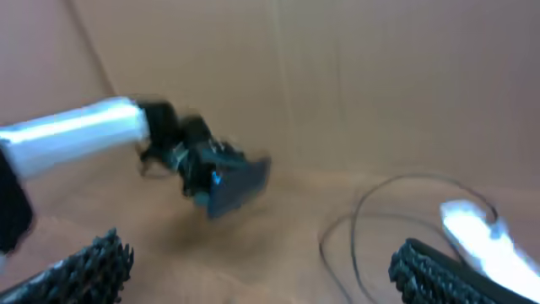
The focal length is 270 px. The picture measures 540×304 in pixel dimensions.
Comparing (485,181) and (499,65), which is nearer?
(499,65)

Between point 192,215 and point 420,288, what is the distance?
0.68 m

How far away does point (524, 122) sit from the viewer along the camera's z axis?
20.34 inches

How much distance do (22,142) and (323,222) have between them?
0.52 metres

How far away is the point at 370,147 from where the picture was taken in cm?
68.4

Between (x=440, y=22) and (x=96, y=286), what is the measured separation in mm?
616

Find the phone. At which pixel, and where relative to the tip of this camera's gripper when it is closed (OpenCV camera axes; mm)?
(236,186), offset (-49, 21, 338)

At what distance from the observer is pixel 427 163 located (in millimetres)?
642

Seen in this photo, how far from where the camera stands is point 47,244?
731mm

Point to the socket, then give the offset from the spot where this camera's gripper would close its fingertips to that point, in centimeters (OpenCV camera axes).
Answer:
(481, 236), offset (34.0, 10.2, 33.6)

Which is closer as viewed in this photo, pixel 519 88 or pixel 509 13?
pixel 509 13

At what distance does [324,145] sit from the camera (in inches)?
29.21

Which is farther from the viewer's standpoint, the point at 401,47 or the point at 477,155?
the point at 477,155

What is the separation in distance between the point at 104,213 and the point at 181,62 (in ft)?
1.63

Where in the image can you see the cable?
[352, 239]

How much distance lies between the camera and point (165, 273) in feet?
1.87

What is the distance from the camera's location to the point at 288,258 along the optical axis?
21.15 inches

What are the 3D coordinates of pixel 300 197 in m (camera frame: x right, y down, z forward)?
(0.082, 0.115, 0.681)

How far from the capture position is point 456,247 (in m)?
0.47

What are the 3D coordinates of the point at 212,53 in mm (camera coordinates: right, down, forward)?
(-151, -263, 743)
